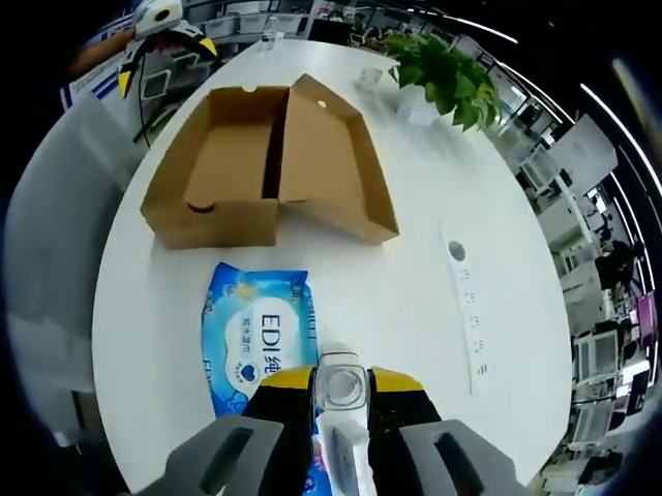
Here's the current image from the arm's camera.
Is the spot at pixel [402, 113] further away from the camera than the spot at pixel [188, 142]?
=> yes
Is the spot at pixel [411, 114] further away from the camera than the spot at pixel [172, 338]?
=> yes
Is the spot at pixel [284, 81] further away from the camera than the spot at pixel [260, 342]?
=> yes
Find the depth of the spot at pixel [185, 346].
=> 19.1cm
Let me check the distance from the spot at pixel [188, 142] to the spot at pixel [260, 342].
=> 30.3cm
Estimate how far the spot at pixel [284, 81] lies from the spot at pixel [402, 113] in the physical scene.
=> 36.5cm
